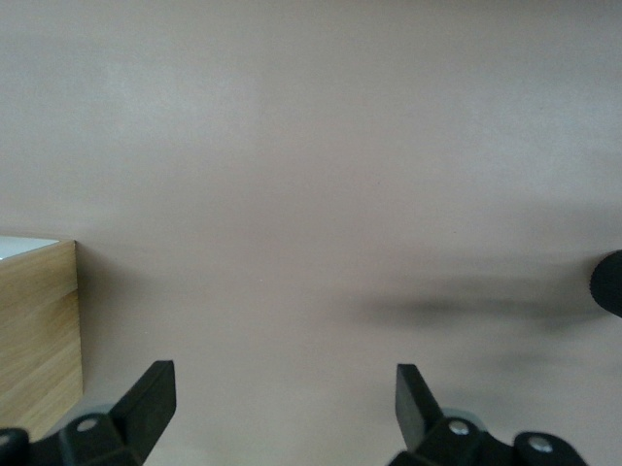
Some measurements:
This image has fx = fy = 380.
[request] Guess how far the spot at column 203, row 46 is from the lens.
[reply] About 0.490 m from the camera.
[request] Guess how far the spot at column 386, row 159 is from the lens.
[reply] About 0.515 m from the camera.
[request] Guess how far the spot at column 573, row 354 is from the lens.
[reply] About 0.565 m from the camera.
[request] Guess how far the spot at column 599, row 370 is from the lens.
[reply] About 0.569 m from the camera.
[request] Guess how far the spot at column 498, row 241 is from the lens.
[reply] About 0.534 m from the camera.
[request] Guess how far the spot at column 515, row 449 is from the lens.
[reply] About 0.104 m from the camera.
